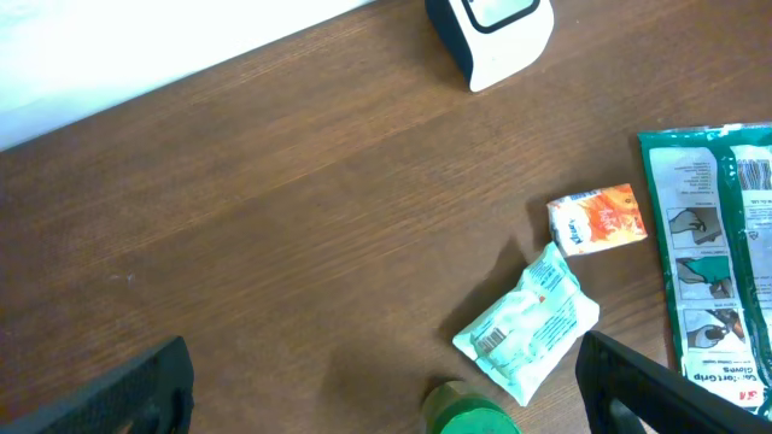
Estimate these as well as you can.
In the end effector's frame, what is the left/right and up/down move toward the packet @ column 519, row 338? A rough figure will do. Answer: 115 mm right; 171 mm down
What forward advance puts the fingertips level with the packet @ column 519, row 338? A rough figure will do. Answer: ~189 mm
